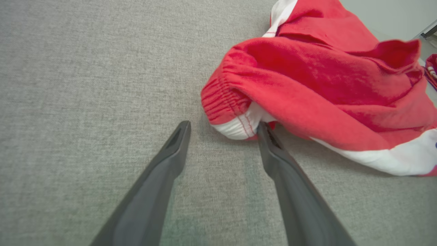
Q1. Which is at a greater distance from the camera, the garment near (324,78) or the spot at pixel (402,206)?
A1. spot at pixel (402,206)

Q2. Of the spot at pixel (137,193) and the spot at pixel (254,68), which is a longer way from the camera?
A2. spot at pixel (254,68)

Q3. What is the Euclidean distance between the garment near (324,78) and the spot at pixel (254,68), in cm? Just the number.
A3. 5.6

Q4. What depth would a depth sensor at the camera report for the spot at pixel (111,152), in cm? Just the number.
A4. 9.4

